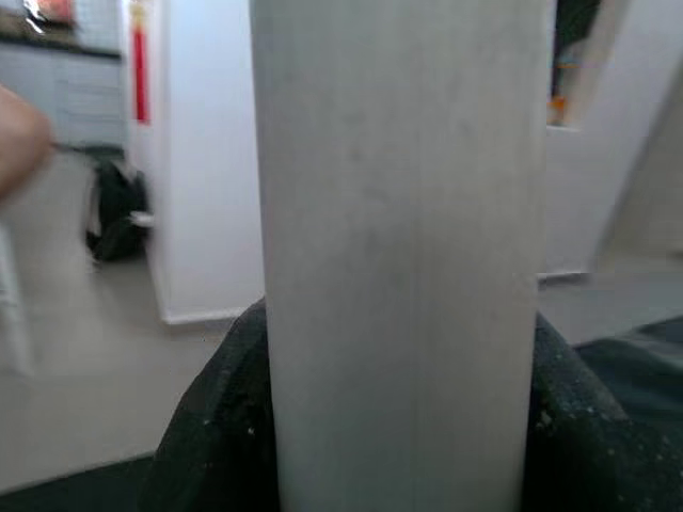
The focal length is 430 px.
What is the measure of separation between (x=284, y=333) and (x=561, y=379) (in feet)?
0.13

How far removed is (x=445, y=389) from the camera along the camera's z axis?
0.06 metres

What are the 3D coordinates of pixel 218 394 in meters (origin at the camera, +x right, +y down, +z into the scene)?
(-0.017, 0.019, 0.061)

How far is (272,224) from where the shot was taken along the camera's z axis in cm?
5.8

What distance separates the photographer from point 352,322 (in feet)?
0.18

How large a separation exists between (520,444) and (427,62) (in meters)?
0.05

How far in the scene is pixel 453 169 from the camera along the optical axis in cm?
5.4

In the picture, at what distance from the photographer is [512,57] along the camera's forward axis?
0.05 metres

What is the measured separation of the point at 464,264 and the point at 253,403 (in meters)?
0.04

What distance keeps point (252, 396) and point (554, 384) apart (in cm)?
4.2

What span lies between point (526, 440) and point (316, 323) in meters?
0.03

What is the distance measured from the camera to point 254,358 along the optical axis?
67mm

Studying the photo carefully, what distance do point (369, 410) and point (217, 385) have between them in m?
0.02

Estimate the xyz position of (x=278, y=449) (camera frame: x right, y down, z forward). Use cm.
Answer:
(-0.9, 2.8, 6.4)

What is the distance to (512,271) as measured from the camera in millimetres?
56

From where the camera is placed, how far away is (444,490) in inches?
2.27

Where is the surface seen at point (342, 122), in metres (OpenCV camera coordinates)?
(0.000, -0.016, 0.053)

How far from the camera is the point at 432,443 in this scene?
0.06 meters
